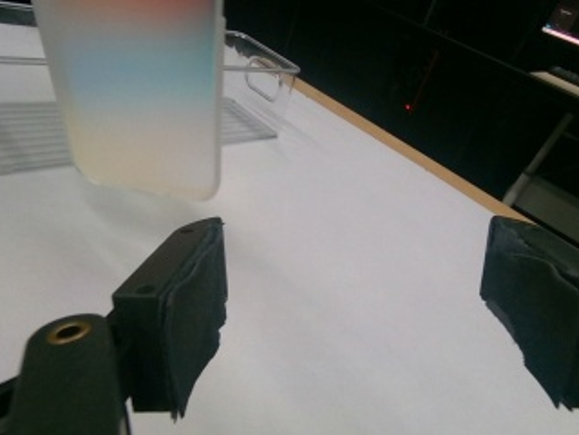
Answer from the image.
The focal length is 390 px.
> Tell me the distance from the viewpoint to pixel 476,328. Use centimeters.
25.9
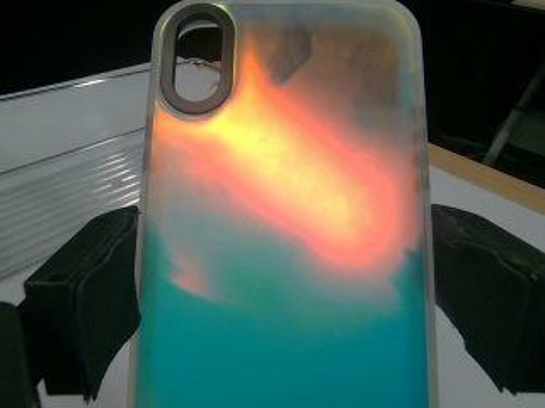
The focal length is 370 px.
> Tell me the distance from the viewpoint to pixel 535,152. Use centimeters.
145.9
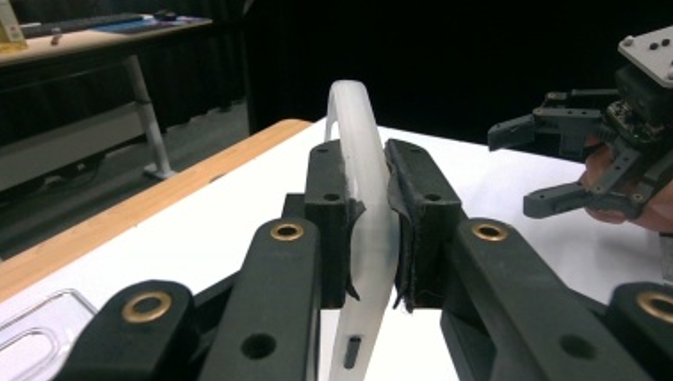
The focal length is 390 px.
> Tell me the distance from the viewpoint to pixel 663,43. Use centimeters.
25.2
